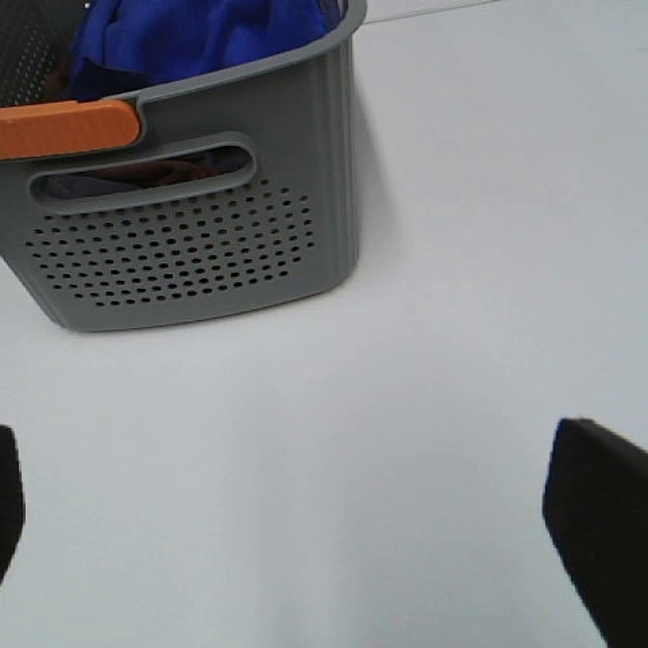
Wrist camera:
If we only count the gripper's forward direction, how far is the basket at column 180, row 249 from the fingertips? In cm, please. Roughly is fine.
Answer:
28cm
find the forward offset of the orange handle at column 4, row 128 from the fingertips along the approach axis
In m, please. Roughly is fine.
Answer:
0.22m
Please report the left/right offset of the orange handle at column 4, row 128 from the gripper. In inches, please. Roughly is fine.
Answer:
5in left
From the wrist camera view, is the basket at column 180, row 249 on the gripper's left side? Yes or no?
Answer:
Yes
